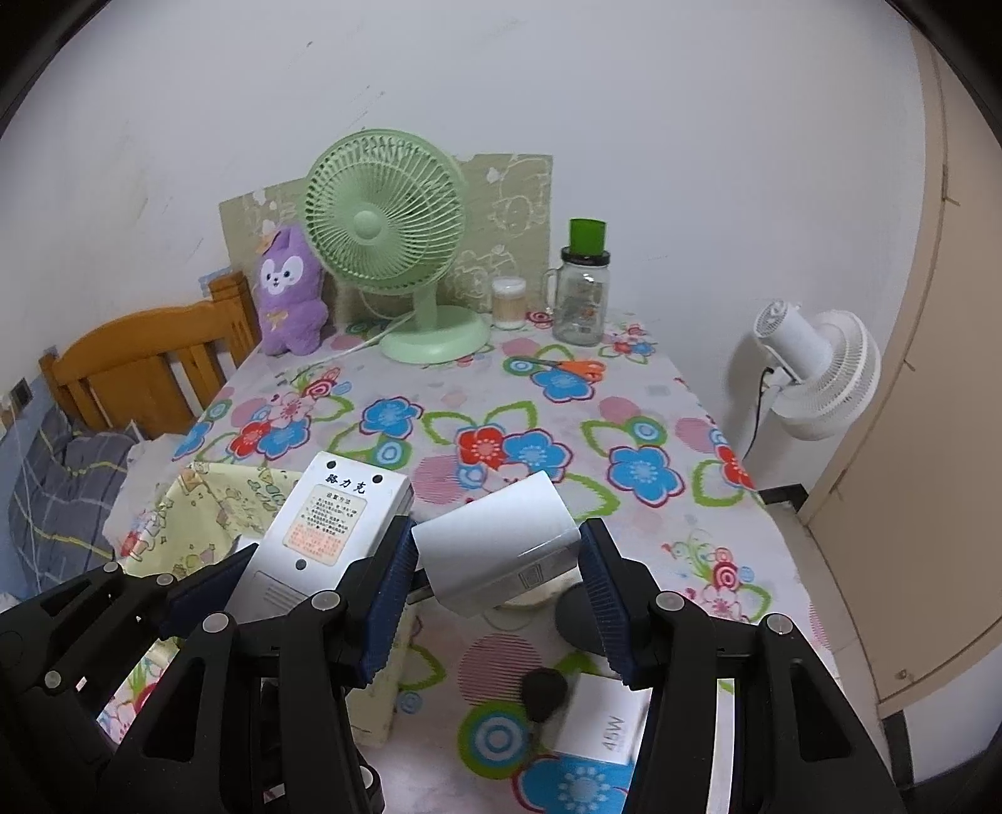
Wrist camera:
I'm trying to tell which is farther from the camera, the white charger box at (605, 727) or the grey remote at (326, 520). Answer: white charger box
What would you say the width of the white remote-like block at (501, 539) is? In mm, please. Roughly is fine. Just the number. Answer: 45
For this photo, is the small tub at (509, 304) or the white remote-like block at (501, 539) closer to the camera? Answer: white remote-like block
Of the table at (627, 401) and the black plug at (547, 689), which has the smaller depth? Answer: black plug
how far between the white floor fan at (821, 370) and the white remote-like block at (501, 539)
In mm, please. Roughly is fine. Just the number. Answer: 754
